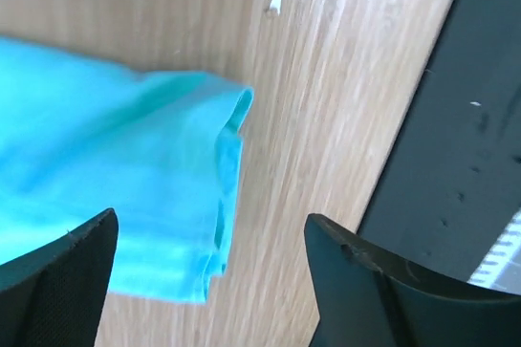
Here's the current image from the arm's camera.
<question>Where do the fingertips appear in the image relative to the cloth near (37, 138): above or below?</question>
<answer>Below.</answer>
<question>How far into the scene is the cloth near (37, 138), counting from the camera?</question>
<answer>247 millimetres.</answer>
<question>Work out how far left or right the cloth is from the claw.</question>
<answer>Left by 118 millimetres.</answer>
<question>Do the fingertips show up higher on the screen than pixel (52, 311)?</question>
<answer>Yes.</answer>
